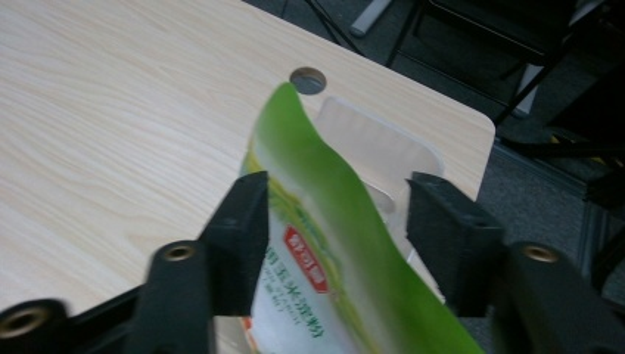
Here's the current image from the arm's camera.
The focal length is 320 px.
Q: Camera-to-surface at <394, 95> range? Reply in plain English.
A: From the lens, the surface at <394, 95> is about 43.1 cm away.
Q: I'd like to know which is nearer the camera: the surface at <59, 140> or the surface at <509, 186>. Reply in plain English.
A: Of the surface at <59, 140> and the surface at <509, 186>, the lower depth value goes to the surface at <59, 140>.
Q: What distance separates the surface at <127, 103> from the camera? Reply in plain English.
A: The surface at <127, 103> appears at a camera distance of 37.8 cm.
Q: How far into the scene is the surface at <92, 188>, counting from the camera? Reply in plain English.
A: Relative to the camera, the surface at <92, 188> sits at a depth of 32.7 cm.
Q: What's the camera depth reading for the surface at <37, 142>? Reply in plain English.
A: The range from the camera to the surface at <37, 142> is 34.3 cm.
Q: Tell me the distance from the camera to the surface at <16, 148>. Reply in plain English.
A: The depth of the surface at <16, 148> is 33.8 cm.
